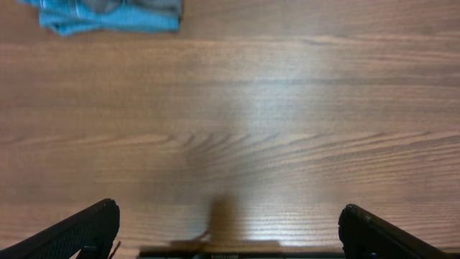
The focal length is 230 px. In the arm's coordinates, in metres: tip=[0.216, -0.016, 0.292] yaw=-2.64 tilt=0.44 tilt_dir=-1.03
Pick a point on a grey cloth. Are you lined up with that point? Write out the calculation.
Grey cloth: pixel (173, 10)
Going straight down, the gripper lands at: (233, 147)
Offset right in the image ≈ -0.095 m
Offset up in the image ≈ 0.215 m
Image right, in the arm's axes = (cos(yaw), sin(yaw)) = (cos(-2.64), sin(-2.64)) = (-0.877, -0.481)
Image up, in the arm's axes = (-sin(yaw), cos(yaw)) = (0.481, -0.877)
Move = offset right × image right + offset up × image up = -0.095 × (-0.877, -0.481) + 0.215 × (0.481, -0.877) = (0.187, -0.143) m
Goal = tip + move = (0.216, -0.016) + (0.187, -0.143) = (0.403, -0.159) m
Distance to move = √(0.187² + (-0.143)²) = 0.235 m
Lined up (within 0.02 m)? 0.235 ≥ 0.02, so no
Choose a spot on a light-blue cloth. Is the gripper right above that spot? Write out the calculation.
Light-blue cloth: pixel (67, 16)
Going straight down, the gripper lands at: (233, 147)
Offset right in the image ≈ -0.257 m
Offset up in the image ≈ 0.204 m
Image right, in the arm's axes = (cos(yaw), sin(yaw)) = (cos(-2.64), sin(-2.64)) = (-0.877, -0.481)
Image up, in the arm's axes = (-sin(yaw), cos(yaw)) = (0.481, -0.877)
Move = offset right × image right + offset up × image up = -0.257 × (-0.877, -0.481) + 0.204 × (0.481, -0.877) = (0.324, -0.055) m
Goal = tip + move = (0.216, -0.016) + (0.324, -0.055) = (0.540, -0.071) m
Distance to move = √(0.324² + (-0.055)²) = 0.329 m
Lined up (within 0.02 m)? 0.329 ≥ 0.02, so no
